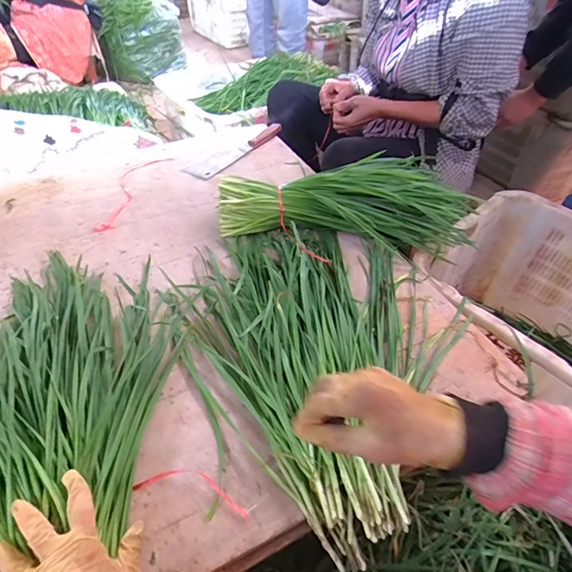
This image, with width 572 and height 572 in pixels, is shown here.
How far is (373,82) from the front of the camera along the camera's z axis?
114.3cm

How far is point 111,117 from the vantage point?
150.1 centimetres

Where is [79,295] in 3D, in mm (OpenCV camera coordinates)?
(-318, 15, 610)

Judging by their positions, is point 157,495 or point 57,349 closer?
point 157,495

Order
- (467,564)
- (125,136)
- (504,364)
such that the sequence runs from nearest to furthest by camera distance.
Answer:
1. (467,564)
2. (504,364)
3. (125,136)

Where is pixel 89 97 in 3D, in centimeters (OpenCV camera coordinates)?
(-78.4, -75.2, 158.0)

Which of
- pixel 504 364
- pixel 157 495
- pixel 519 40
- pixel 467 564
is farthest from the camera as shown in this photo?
pixel 519 40

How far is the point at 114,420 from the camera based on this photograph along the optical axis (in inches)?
18.77

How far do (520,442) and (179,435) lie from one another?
1.195ft

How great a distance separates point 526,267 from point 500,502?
87.1 centimetres

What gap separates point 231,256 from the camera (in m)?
0.71

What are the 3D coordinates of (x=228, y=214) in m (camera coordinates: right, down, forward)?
(-0.103, -0.129, 0.715)

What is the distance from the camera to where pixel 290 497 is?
1.421 feet

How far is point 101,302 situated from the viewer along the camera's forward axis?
0.63 meters

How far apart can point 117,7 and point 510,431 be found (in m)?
2.68

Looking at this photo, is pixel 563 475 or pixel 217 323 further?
pixel 217 323

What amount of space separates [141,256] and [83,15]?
5.795 feet

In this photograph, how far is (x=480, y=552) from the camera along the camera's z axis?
0.50 metres

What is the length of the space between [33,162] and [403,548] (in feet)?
4.69

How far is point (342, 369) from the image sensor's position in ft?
1.65

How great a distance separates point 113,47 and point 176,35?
1.233 ft

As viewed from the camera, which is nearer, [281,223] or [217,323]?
[217,323]

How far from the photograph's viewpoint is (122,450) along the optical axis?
1.488 ft
